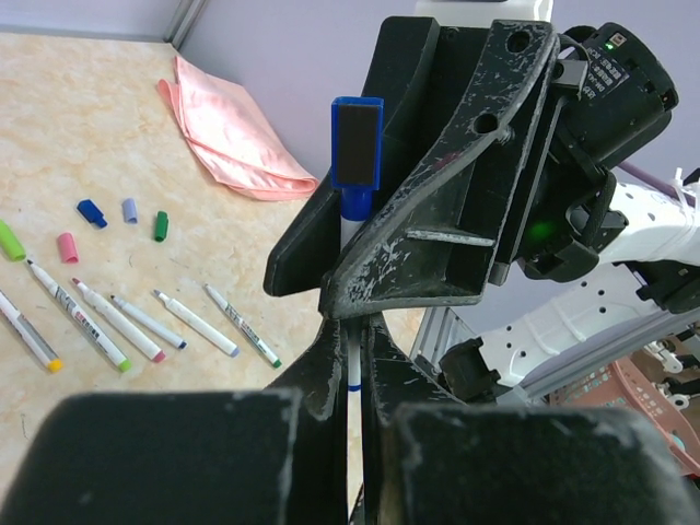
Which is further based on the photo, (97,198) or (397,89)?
(97,198)

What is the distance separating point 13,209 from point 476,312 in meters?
0.77

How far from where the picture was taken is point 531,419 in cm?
3.3

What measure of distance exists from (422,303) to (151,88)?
0.69m

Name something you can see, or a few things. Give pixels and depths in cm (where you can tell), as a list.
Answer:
- blue square-ended plastic cap [90, 211]: 45.2 cm
- slim white marker [350, 368]

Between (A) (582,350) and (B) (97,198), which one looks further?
(A) (582,350)

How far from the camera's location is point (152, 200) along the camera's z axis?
0.53 meters

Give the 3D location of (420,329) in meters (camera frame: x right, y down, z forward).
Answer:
(0.118, 0.121, 0.781)

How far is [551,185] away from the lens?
247 millimetres

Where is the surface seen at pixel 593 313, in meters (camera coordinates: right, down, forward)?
(0.272, 0.057, 0.485)

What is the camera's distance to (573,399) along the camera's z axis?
0.88 metres

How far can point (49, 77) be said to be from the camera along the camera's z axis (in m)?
0.54

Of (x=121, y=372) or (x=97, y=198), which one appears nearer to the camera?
(x=121, y=372)

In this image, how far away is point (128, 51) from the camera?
69.1cm

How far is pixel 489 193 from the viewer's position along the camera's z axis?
153 mm

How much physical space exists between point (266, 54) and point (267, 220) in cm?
36.7

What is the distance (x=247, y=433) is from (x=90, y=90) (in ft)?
2.28

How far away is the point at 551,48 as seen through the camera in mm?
141
